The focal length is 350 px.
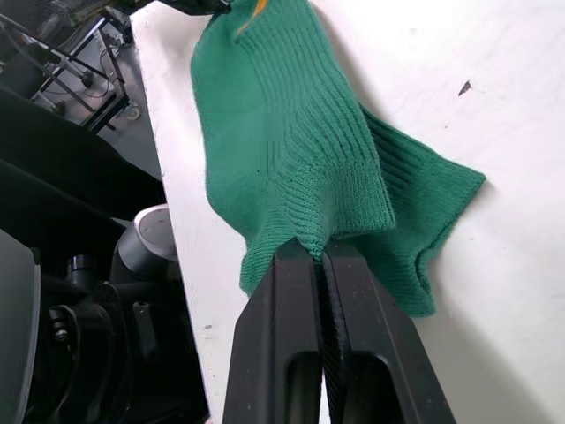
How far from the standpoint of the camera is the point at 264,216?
13.2 centimetres

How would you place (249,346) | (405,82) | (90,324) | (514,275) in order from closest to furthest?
(249,346) < (514,275) < (405,82) < (90,324)

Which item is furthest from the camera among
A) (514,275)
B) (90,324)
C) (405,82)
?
(90,324)

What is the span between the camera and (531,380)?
0.341ft

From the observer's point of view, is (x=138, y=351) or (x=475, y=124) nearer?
(x=475, y=124)

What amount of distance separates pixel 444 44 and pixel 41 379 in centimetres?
30.1

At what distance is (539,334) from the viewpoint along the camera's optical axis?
10.6cm

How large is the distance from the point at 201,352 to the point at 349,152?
0.399 feet

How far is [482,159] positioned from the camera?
0.425 ft

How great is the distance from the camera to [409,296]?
0.391ft

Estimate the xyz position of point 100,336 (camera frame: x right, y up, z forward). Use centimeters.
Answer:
(-13.6, -9.6, 25.7)

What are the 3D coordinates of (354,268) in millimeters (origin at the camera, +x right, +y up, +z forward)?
(16, -13, 75)

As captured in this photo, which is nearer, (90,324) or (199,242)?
(199,242)

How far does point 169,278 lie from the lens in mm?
369

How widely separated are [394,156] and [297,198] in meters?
0.059

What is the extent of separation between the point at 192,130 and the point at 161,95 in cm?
6.1

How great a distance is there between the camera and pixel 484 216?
4.82 inches

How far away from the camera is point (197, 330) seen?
0.575 feet

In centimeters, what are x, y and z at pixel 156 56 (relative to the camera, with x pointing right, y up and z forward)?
(-10.9, 13.4, 30.0)

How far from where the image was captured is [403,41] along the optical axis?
169 millimetres

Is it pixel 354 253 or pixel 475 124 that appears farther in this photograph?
pixel 475 124

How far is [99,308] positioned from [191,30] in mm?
241

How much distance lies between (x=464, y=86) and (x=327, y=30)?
0.091 m
